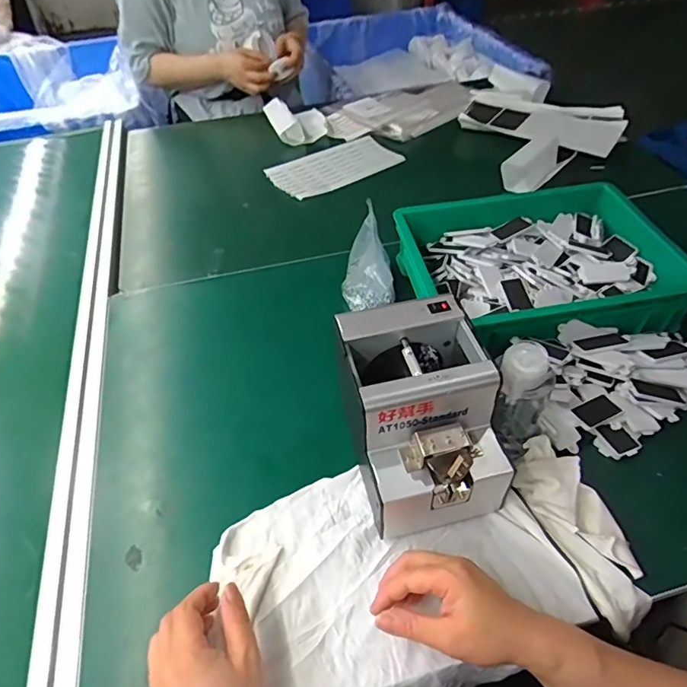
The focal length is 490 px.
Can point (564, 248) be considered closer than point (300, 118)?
Yes

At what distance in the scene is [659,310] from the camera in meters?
0.602

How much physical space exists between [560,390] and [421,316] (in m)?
0.193

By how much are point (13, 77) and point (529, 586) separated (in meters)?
1.967

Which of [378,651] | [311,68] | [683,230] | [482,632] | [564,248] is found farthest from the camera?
[311,68]

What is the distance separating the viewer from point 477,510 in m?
0.474

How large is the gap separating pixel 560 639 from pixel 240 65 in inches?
48.13

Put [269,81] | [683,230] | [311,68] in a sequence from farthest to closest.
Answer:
[311,68] → [269,81] → [683,230]

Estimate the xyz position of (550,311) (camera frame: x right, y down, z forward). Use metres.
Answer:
(0.247, -0.036, 0.582)

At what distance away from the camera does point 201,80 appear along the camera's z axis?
1.221 meters

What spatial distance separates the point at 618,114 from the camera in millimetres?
996

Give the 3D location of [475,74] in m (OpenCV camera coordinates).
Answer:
(0.372, -0.745, 1.451)

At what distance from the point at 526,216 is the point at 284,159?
535 mm

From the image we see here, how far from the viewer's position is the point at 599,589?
40.7 cm

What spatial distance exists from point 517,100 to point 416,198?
0.312 meters

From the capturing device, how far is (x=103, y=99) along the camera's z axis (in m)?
1.290

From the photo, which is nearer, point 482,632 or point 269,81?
point 482,632

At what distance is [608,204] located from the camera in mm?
737

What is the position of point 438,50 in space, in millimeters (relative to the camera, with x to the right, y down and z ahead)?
(303, -913, 1643)

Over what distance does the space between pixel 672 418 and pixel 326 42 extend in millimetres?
1590

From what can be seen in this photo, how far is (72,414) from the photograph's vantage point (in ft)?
1.992

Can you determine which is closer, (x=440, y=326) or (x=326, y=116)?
(x=440, y=326)

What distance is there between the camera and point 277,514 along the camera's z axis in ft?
1.595
